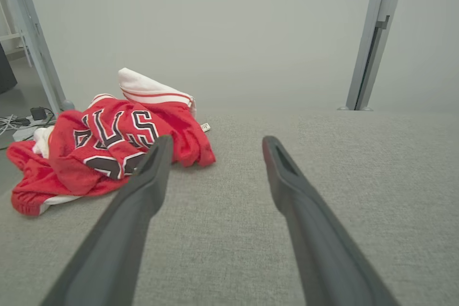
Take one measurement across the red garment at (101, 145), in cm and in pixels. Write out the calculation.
Physical size ≈ 20.2 cm
Endpoints: (21, 169), (193, 118)
Size in the image = sqrt((193 - 21)^2 + (169 - 118)^2) = 179 px
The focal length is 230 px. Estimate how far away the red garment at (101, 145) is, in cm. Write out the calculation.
Depth = focal length * physical size / size in the image = 230 * 20.2 / 179 = 26.0 cm
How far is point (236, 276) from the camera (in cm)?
18.2
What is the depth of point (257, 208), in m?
0.236
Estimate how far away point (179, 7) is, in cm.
66.5
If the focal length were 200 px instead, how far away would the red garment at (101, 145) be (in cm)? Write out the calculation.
Depth = focal length * physical size / size in the image = 200 * 20.2 / 179 = 22.6 cm
